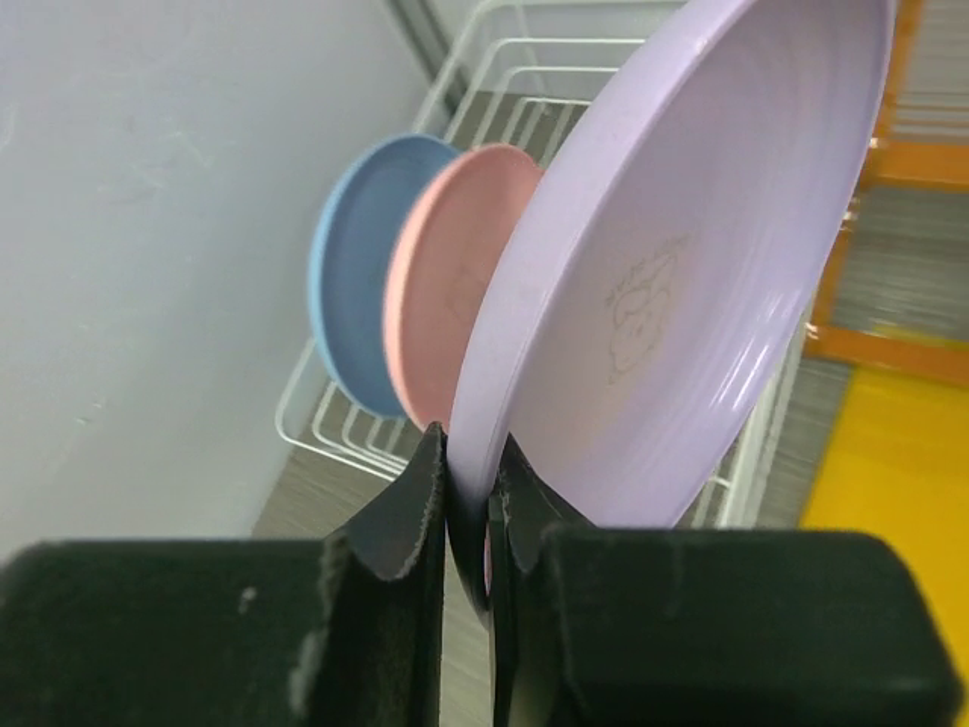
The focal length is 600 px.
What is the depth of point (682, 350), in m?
0.22
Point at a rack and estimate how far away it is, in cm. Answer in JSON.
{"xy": [526, 67], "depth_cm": 55.7}
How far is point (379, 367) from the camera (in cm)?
40.1
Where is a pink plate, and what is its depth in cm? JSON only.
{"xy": [456, 234], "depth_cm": 36.7}
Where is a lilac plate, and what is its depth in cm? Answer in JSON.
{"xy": [660, 265], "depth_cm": 17.8}
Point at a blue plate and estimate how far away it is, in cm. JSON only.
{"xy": [368, 205], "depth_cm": 36.6}
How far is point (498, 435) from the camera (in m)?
0.11
